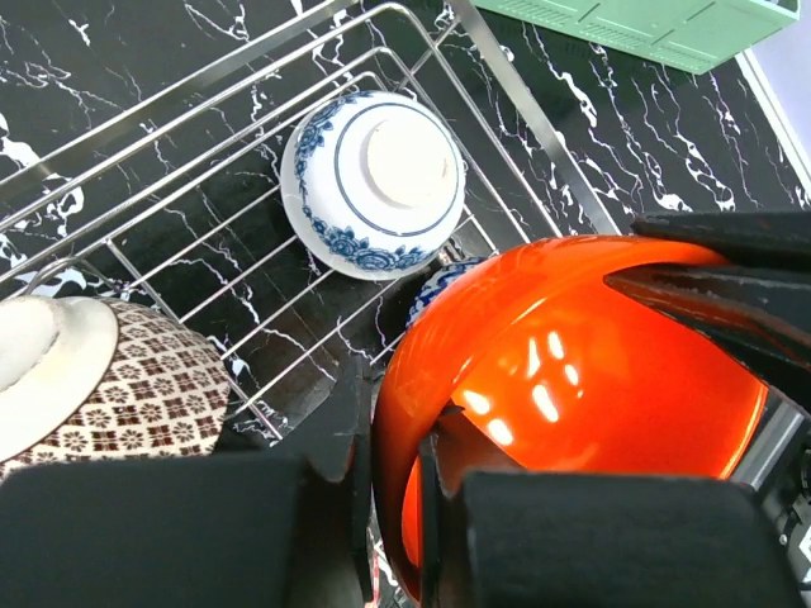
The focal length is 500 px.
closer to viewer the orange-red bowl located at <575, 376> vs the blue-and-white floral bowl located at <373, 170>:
the orange-red bowl
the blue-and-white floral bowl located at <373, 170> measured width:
11 centimetres
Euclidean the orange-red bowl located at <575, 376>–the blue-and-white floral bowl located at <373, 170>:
15 centimetres
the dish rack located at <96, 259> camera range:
28 centimetres
